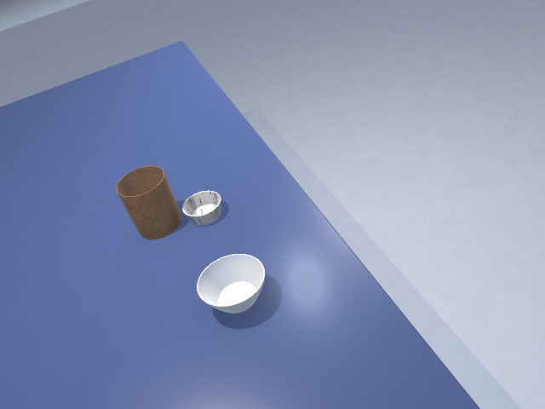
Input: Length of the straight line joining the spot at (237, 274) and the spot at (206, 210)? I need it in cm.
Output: 17.2 centimetres
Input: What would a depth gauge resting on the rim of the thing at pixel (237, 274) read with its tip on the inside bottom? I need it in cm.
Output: 3.3 centimetres
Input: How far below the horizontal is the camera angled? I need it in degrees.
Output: 38°
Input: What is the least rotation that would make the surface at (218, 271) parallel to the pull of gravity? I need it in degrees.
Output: 26°
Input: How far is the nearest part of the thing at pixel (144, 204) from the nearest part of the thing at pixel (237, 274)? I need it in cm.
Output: 14.4 centimetres
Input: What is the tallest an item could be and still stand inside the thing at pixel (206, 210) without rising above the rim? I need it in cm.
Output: 2.1 centimetres
